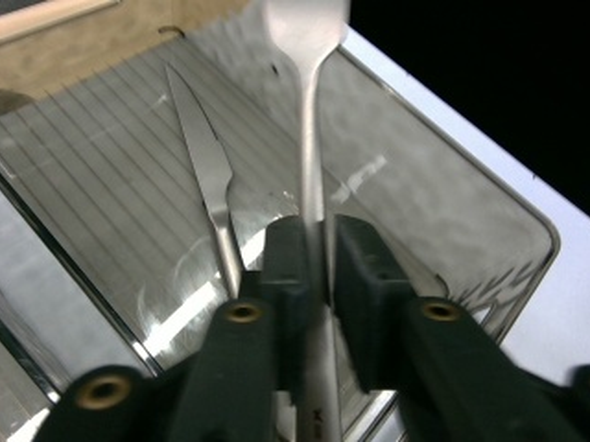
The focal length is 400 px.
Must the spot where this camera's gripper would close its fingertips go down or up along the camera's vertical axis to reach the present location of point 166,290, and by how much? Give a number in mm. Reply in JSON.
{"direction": "down", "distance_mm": 26}

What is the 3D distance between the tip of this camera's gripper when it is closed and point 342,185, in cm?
14.1

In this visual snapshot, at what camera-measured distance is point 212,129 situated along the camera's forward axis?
246mm

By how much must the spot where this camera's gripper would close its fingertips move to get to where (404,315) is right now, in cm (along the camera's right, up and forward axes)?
(1.3, -0.9, -4.4)

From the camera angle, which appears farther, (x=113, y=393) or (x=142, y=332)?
(x=142, y=332)

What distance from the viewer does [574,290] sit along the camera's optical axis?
26.0 cm

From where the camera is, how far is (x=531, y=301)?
0.247 meters

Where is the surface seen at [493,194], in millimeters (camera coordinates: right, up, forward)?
(90, 12, 183)

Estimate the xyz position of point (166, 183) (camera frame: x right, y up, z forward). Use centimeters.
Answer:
(-7.2, 2.1, 22.1)

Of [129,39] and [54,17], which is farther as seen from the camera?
[129,39]

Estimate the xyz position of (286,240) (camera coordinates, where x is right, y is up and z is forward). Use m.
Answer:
(-0.002, -0.004, 0.091)

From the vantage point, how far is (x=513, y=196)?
177 mm

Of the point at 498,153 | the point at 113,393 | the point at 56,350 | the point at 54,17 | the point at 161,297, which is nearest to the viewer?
the point at 113,393

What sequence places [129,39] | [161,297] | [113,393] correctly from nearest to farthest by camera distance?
1. [113,393]
2. [161,297]
3. [129,39]

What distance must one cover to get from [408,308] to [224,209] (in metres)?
0.162

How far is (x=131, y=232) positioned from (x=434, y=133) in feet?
0.513

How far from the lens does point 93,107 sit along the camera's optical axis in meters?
0.233

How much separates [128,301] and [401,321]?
0.152 m

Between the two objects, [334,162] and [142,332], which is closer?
[142,332]

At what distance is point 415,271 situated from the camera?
0.235 meters

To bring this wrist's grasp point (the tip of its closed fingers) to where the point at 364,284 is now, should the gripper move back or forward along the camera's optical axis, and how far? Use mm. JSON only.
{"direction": "back", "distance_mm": 37}

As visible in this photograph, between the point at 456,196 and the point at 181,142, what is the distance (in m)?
0.156

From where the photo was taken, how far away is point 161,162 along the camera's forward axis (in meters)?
0.226

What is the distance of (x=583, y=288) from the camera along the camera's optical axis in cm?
26.2

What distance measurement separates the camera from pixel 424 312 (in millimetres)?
70

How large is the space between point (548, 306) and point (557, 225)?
0.217 ft

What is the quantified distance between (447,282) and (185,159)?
16.8 centimetres
